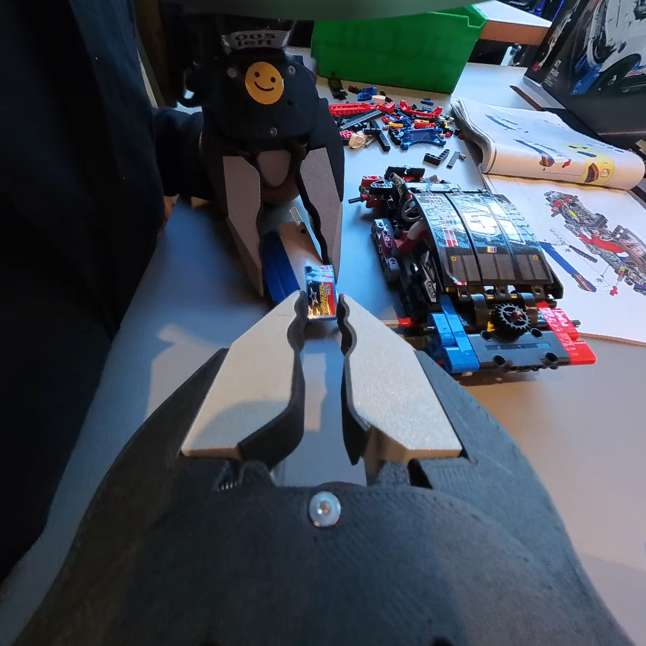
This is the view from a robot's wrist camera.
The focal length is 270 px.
Going straight from the partly built car at column 472, row 265 to the open instruction booklet at column 559, row 150 covers 35.4 centimetres.
The estimated depth of the green bin at column 391, row 45 from the camera is 48.2 centimetres.
Measured from the camera, the farther of the small blue stickered tile at column 321, row 297 and the partly built car at column 472, row 265 is the partly built car.
Going straight from the dark sleeve at column 70, row 175 to the green bin at column 391, row 45 covers 60.1 centimetres.
Of the set box at column 594, row 52 and the open instruction booklet at column 559, row 150, the one in front from the camera's view is the open instruction booklet.
